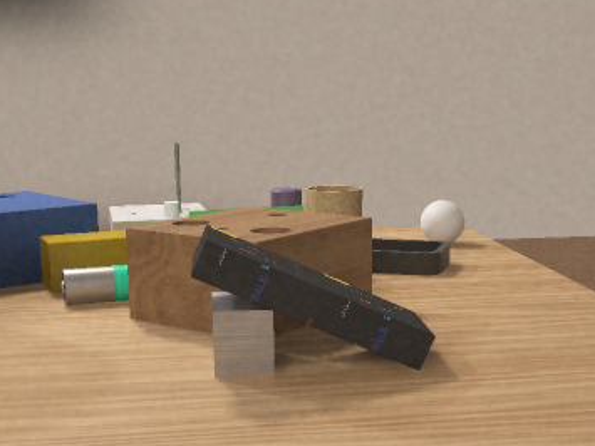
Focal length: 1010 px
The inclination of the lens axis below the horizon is 8°.
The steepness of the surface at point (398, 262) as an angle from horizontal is 90°.
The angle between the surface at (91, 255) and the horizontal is 90°.
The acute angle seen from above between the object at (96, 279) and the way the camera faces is 72°.
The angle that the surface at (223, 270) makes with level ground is 90°.
